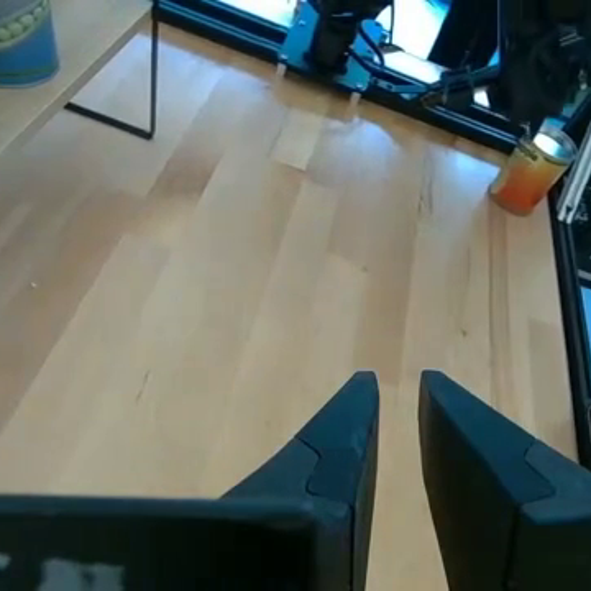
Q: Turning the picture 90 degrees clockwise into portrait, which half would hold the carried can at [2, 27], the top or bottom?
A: top
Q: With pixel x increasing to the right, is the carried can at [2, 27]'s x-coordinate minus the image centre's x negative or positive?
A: negative
